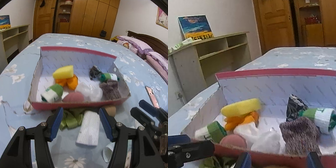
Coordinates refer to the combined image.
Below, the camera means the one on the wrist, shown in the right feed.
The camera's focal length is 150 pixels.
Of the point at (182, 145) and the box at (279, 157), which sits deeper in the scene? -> the box at (279, 157)
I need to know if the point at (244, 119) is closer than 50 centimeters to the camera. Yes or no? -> yes
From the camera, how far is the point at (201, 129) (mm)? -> 261 millimeters
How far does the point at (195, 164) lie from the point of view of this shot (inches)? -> 9.7 inches
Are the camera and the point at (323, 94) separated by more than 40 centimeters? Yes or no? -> no
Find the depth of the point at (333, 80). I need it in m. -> 0.256 meters
